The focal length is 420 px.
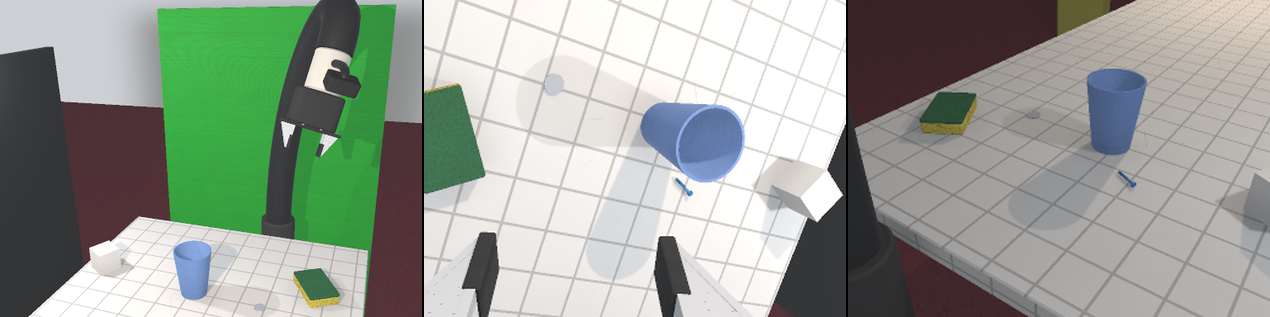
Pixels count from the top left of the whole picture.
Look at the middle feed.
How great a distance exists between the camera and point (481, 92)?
0.417 meters

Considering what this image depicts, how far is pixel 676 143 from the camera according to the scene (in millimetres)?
415

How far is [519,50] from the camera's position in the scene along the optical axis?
422 millimetres

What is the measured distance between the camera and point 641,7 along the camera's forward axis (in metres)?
0.468

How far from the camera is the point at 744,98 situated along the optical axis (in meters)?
0.562

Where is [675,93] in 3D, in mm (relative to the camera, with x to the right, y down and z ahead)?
(47, -80, 517)

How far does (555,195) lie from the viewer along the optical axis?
484mm

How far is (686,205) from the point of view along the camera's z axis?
0.568 meters

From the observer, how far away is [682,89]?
519 mm

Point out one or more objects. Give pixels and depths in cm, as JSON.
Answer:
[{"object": "cup", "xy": [700, 139], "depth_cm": 49.9}, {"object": "sponge", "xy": [440, 137], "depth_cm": 38.8}, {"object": "coin", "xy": [553, 83], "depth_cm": 44.6}, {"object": "block", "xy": [807, 189], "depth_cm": 57.9}]

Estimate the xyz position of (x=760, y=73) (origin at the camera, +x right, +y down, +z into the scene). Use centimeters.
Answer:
(15.7, -11.2, 56.2)
